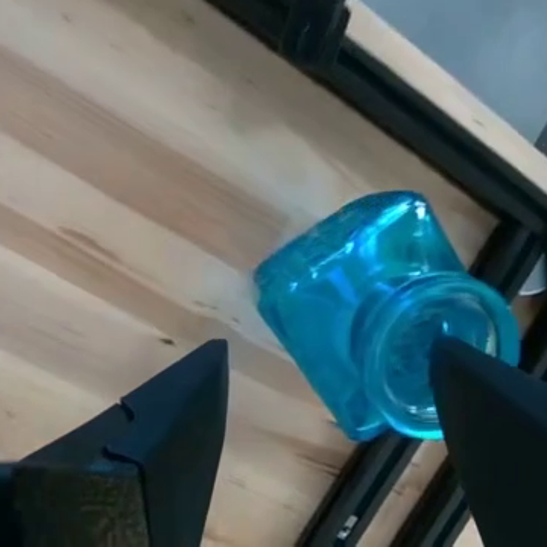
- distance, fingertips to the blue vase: 54 millimetres.
